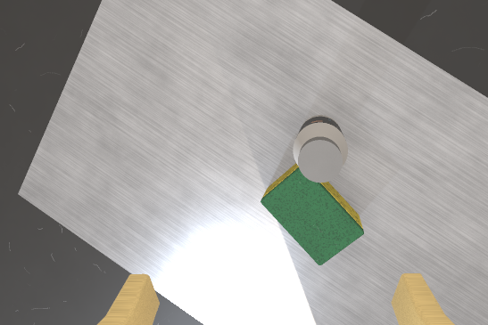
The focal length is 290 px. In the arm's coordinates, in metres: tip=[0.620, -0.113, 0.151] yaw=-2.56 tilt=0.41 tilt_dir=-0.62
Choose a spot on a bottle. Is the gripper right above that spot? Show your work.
Bottle: at (320, 150)
Where the gripper would land: (300, 177)
Error right in the picture ≈ 0.018 m
Error up in the picture ≈ 0.042 m
Picture right, in the arm's axes = (cos(yaw), sin(yaw)) = (cos(-2.56), sin(-2.56)) = (-0.836, -0.549)
Picture up, in the arm's axes = (-sin(yaw), cos(yaw)) = (0.549, -0.836)
Move = error right × picture right + error up × picture up = 0.018 × (-0.836, -0.549) + 0.042 × (0.549, -0.836) = (0.008, -0.045) m
Goal = tip + move = (0.620, -0.113) + (0.008, -0.045) = (0.628, -0.158) m
Distance to move = √(0.008² + (-0.045)²) = 0.046 m
Lined up (within 0.02 m)? 0.046 ≥ 0.02, so no
